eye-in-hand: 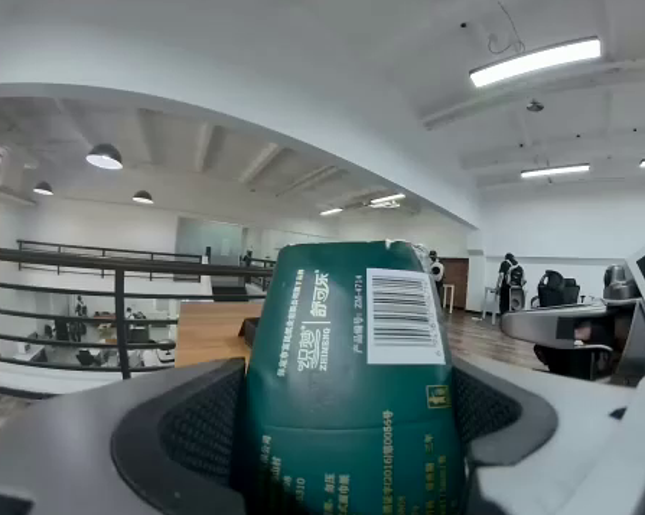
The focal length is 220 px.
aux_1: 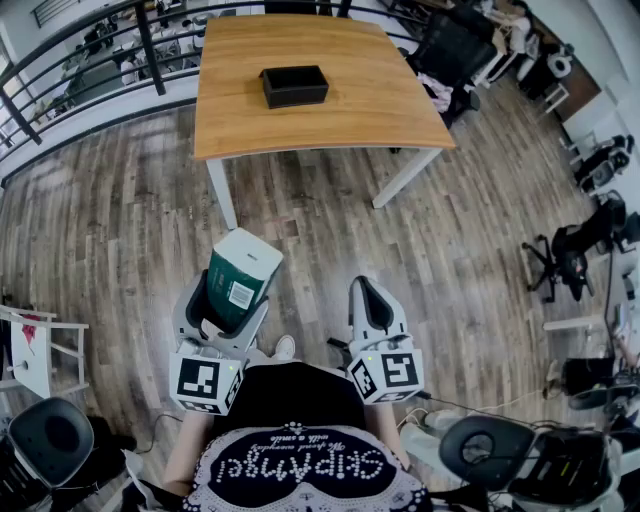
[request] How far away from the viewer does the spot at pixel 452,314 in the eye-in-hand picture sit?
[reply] 14.8 ft
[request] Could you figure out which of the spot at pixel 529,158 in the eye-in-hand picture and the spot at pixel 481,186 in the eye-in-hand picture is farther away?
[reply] the spot at pixel 481,186 in the eye-in-hand picture
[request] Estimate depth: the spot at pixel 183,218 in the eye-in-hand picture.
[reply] 19.4 ft
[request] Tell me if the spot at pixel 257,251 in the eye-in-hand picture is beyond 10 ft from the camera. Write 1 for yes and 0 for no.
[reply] 1
